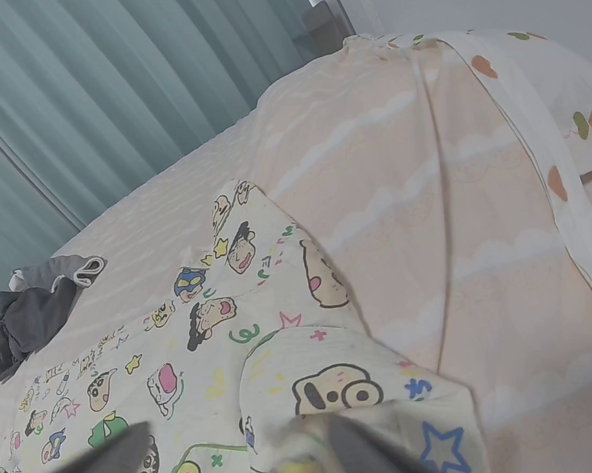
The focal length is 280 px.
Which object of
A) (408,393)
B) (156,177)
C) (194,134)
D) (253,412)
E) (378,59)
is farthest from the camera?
(194,134)

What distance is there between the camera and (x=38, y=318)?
1.336ft

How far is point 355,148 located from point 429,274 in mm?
110

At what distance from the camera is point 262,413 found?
115mm

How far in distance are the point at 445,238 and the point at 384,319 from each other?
0.058 metres

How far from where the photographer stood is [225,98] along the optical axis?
129.6 cm

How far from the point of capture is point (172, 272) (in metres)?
0.346

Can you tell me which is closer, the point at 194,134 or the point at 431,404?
the point at 431,404

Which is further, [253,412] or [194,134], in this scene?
[194,134]

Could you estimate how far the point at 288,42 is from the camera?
1.264 meters

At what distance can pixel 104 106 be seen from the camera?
3.698 ft

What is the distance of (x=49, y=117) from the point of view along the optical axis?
104.8 cm

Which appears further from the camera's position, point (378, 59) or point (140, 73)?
point (140, 73)

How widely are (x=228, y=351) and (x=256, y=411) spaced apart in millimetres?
64

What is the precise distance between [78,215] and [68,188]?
7.20 inches

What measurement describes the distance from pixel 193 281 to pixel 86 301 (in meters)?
0.383

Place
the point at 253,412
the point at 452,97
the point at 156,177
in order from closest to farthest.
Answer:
1. the point at 253,412
2. the point at 452,97
3. the point at 156,177

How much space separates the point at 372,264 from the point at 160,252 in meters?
0.385

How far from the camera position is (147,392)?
19.4cm

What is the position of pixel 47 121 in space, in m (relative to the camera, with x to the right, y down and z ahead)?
(-1.256, -0.683, 1.053)

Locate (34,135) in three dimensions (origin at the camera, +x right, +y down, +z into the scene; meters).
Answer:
(-1.365, -0.632, 1.060)

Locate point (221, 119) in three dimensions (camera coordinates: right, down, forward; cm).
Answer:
(-35.5, -60.3, 134.3)

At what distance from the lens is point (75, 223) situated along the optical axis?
4.471 feet
